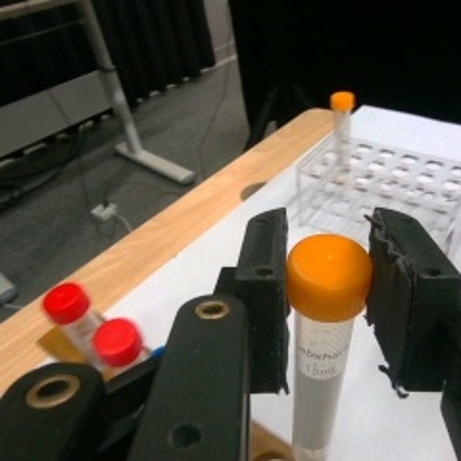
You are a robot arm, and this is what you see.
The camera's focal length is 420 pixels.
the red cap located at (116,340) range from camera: 188 millimeters
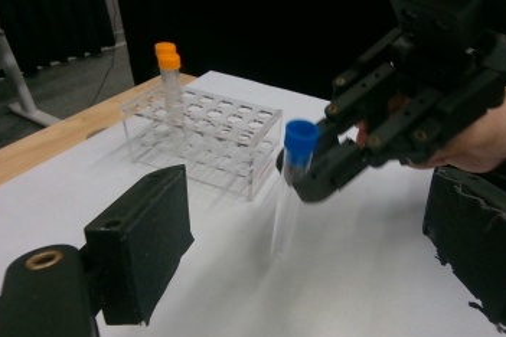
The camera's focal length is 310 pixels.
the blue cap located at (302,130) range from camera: 156 millimeters
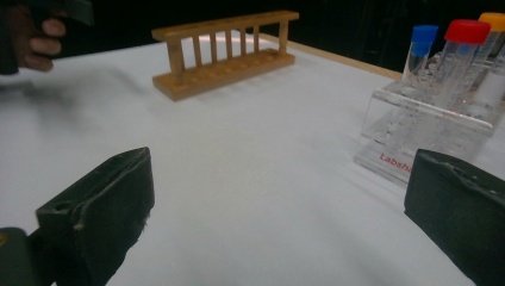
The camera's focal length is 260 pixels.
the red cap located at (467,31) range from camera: 157 millimeters
